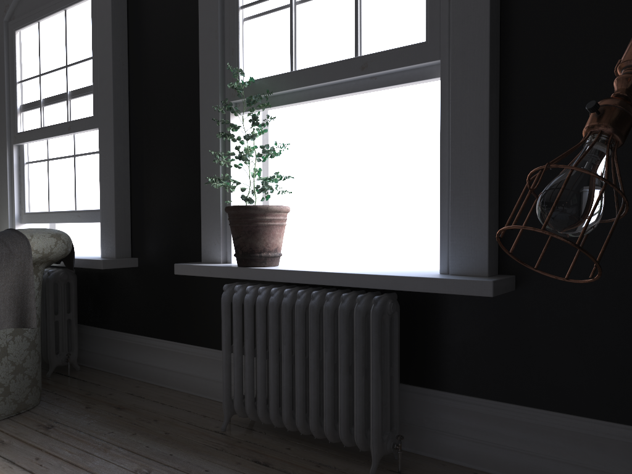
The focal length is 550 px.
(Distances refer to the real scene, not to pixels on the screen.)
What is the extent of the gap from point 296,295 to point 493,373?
102cm

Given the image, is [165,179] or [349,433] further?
[165,179]

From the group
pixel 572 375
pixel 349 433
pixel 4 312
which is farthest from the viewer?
pixel 4 312

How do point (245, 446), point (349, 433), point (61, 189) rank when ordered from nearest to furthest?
point (349, 433), point (245, 446), point (61, 189)

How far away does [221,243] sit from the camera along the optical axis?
3.38 metres

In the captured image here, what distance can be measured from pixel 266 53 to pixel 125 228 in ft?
5.80

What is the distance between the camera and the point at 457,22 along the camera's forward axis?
243cm

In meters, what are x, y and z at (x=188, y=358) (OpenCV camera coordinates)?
(-0.88, 0.76, 3.77)

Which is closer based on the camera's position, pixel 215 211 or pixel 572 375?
pixel 572 375

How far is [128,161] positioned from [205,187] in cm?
102

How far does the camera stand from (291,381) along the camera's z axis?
110 inches

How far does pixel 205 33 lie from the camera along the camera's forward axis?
11.1ft

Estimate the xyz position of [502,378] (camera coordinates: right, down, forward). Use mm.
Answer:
(855, 599, 2506)

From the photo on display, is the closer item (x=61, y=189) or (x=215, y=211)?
(x=215, y=211)

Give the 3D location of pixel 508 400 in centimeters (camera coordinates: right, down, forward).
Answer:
(88, 69, 249)

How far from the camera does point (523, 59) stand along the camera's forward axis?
2.41 meters

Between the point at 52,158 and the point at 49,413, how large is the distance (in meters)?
2.33

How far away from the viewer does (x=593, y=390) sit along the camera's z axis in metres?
2.28

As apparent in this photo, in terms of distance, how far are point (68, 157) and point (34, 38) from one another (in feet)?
3.73

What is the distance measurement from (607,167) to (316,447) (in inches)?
90.1

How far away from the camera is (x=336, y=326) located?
2.68 meters

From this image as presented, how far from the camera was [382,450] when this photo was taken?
250 centimetres

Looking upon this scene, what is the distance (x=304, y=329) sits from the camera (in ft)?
8.97
